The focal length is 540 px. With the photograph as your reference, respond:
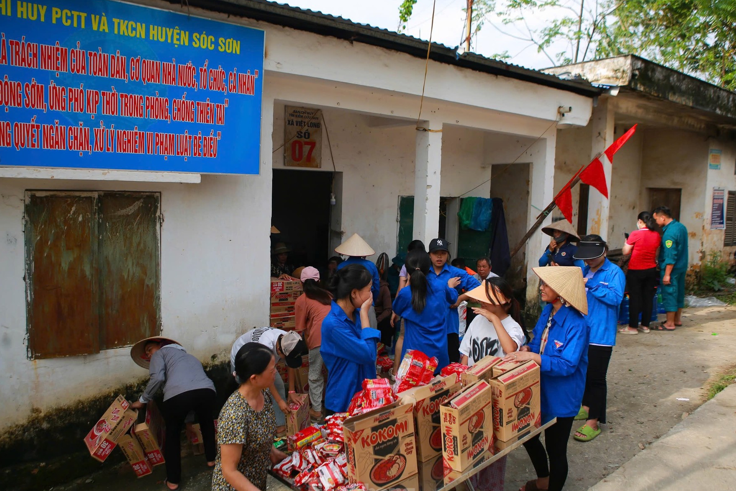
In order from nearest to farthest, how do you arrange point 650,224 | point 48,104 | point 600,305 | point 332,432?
1. point 332,432
2. point 48,104
3. point 600,305
4. point 650,224

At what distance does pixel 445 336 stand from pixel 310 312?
134 cm

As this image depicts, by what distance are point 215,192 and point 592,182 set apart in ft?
18.1

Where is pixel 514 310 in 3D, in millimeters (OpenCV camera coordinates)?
(1147, 511, 4248)

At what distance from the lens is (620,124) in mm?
11206

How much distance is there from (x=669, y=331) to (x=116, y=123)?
8.59m

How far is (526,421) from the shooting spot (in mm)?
3365

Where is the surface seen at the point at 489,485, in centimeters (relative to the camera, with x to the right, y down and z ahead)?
(87, 172, 388)

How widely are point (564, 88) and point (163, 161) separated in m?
6.15

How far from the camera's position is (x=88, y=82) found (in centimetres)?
410

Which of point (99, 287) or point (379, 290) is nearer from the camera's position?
point (99, 287)

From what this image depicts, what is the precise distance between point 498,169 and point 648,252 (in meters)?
2.86

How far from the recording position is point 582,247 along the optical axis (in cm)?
495

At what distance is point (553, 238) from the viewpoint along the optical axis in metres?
6.56

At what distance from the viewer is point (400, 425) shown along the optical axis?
2758 mm

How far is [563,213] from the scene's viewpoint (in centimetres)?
765

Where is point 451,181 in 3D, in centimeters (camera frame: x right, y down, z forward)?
(142, -110, 914)

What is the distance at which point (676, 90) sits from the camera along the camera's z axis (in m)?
9.19

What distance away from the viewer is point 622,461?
15.5 feet

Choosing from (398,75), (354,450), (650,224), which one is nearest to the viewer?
(354,450)

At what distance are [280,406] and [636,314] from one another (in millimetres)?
6686

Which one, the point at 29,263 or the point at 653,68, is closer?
the point at 29,263

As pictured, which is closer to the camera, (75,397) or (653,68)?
(75,397)
